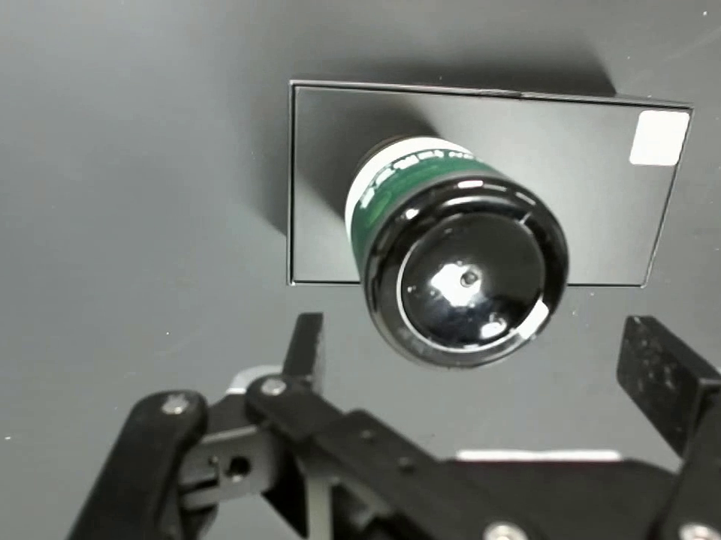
- the surface at <487, 156> camera range: 0.274 m
- the surface at <569, 410> observed depth: 0.431 m
- pixel of the box: <610, 210>
